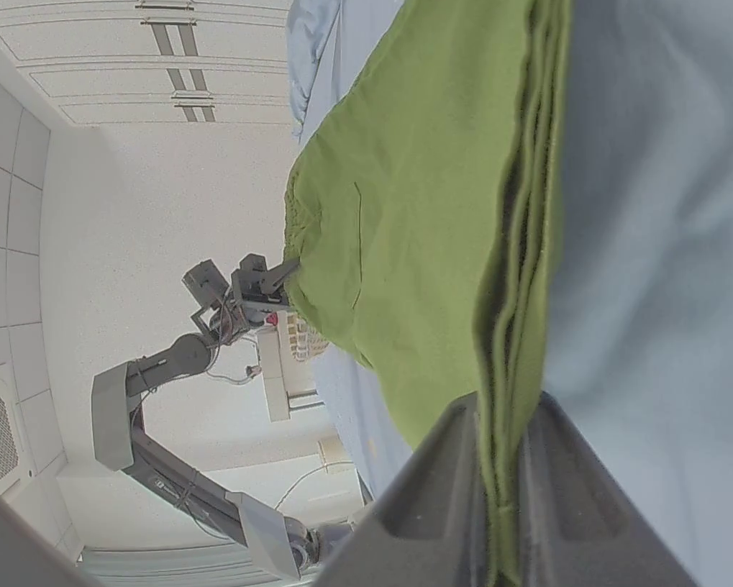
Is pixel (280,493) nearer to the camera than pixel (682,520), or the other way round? Pixel (682,520).
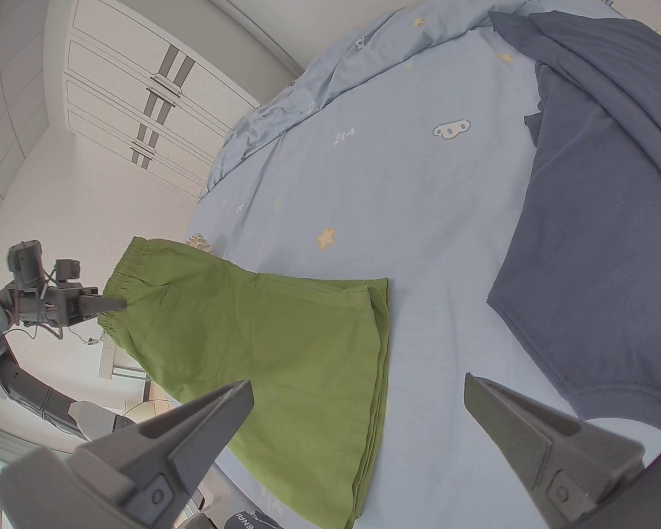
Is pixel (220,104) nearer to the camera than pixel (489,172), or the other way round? Pixel (489,172).
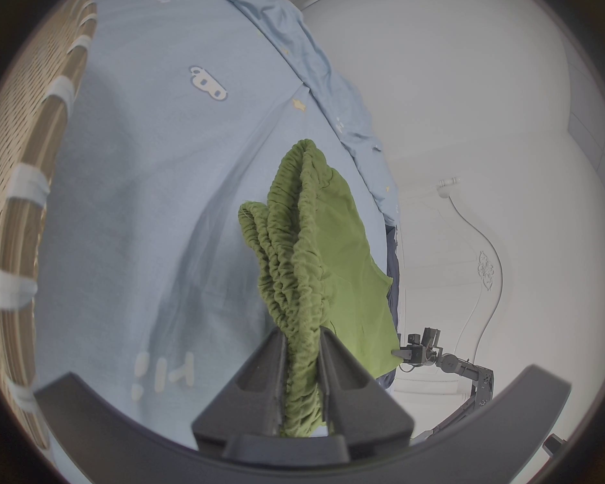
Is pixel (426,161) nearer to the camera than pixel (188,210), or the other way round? Pixel (188,210).
